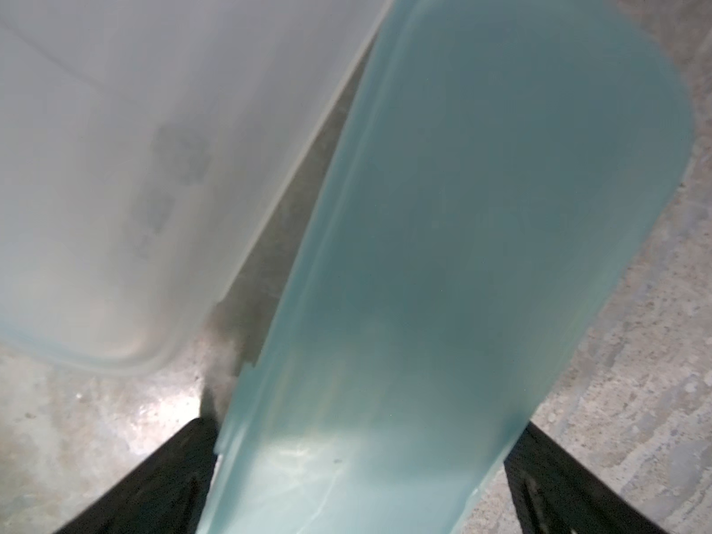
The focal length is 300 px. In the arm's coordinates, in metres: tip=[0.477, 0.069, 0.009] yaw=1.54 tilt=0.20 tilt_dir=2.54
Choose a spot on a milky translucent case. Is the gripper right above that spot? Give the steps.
Milky translucent case: pixel (57, 162)
Going straight down, the gripper lands at: (348, 419)
Error right in the image ~ -0.070 m
Error up in the image ~ 0.077 m
Image right, in the arm's axes = (cos(yaw), sin(yaw)) = (cos(1.54), sin(1.54)) = (0.031, 1.000)
Image up, in the arm's axes = (-sin(yaw), cos(yaw)) = (-1.000, 0.031)
Move = error right * image right + error up * image up = -0.070 * (0.031, 1.000) + 0.077 * (-1.000, 0.031) = (-0.079, -0.068) m
New position = tip + move = (0.477, 0.069) + (-0.079, -0.068) = (0.398, 0.001) m
Distance to move = sqrt((-0.079)**2 + (-0.068)**2) = 0.104 m
Lined up (within 0.02 m)? 0.104 >= 0.02, so no
